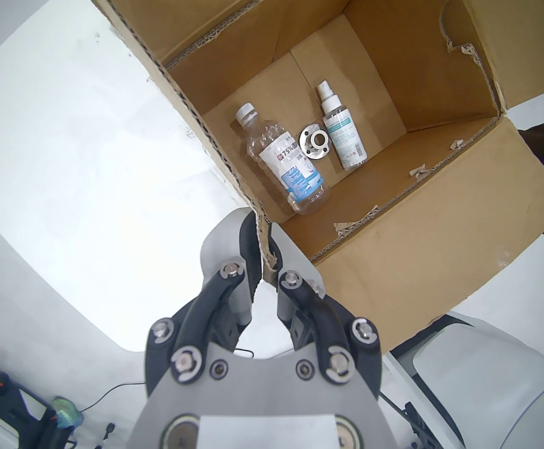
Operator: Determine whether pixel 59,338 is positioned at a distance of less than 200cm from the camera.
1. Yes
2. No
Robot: 1.
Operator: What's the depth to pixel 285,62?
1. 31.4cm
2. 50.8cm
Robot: 1.
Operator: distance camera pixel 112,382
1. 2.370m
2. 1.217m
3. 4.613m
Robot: 2.
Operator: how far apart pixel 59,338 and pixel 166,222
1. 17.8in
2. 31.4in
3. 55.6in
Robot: 3.
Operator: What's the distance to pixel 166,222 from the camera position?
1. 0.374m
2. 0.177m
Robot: 1.
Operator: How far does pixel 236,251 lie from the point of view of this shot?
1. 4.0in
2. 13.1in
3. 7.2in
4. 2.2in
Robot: 1.
